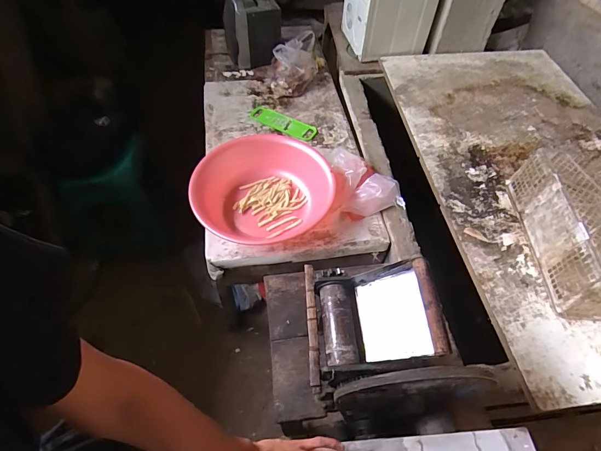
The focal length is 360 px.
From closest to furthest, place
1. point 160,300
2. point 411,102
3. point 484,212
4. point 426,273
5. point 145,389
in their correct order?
point 145,389 < point 426,273 < point 484,212 < point 411,102 < point 160,300

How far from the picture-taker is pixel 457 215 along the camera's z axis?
3.530 ft

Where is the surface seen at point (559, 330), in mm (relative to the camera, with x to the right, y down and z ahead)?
(637, 257, 878)

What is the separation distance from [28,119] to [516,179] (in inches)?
67.14

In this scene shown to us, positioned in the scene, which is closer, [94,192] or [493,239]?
[493,239]

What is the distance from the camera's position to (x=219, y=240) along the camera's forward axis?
3.375ft

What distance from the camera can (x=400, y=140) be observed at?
4.222ft

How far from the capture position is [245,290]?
4.945 feet

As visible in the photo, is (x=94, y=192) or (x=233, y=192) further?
(x=94, y=192)

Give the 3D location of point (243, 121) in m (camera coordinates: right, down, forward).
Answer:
(-0.213, -0.389, 1.333)

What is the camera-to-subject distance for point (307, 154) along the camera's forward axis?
1.10 metres

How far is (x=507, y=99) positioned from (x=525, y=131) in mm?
205

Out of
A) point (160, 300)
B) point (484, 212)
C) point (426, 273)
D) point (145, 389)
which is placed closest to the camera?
point (145, 389)

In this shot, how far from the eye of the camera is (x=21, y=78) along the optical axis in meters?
1.26

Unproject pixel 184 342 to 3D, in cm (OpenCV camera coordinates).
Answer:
(-47.7, 47.9, 146.7)

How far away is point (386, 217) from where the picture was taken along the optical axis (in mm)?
1100

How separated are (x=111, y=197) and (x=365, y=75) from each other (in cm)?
118.6

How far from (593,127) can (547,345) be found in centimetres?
94.7

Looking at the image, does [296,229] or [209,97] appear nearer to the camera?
[296,229]

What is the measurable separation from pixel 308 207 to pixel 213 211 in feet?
1.01

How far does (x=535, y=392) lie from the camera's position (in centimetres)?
79.6

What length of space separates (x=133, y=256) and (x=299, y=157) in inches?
36.65

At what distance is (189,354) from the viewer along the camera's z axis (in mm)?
1447
